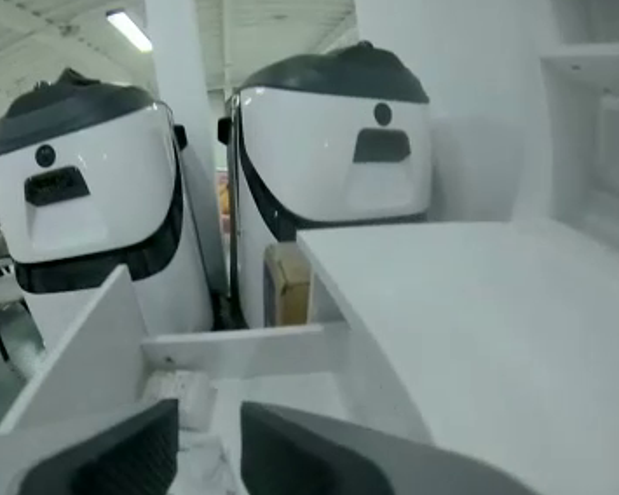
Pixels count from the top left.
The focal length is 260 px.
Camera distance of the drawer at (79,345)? About 15.2 cm.
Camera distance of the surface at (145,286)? About 56.5 cm.
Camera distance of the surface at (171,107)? About 101.1 cm.
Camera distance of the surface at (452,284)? About 21.8 cm.
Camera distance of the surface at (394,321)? About 17.2 cm.
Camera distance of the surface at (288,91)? About 57.3 cm.
